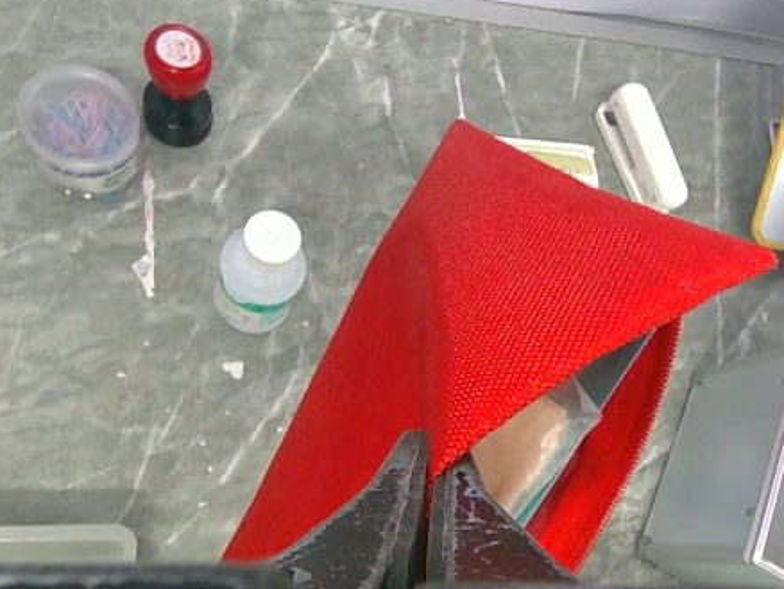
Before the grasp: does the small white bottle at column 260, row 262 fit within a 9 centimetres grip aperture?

Yep

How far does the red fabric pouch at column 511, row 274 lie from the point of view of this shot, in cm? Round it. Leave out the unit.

15

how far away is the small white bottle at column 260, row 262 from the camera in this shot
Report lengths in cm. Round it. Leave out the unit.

35

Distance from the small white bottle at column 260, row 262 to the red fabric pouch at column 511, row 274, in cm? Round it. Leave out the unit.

23

